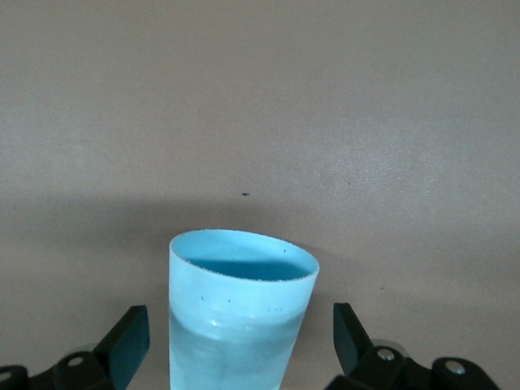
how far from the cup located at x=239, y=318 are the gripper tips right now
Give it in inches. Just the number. 1.4
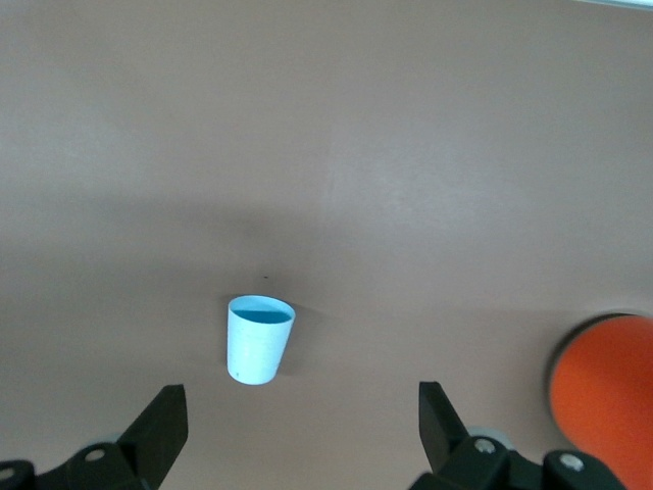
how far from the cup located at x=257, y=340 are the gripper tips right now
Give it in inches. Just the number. 10.6
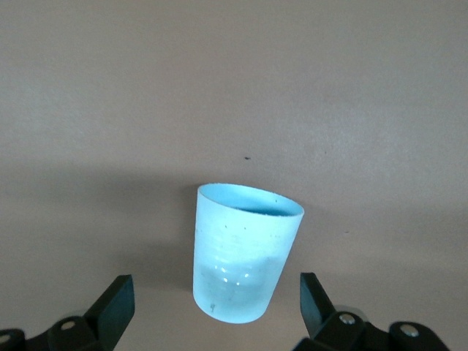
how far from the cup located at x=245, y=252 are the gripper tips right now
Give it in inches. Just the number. 0.9
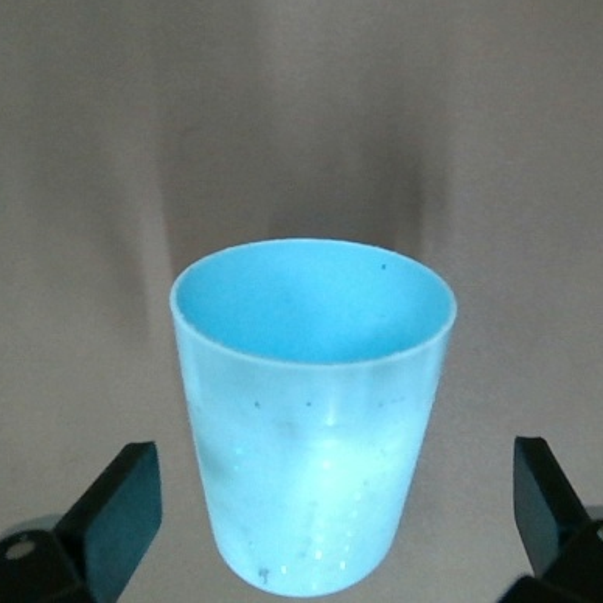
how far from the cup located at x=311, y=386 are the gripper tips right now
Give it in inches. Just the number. 1.8
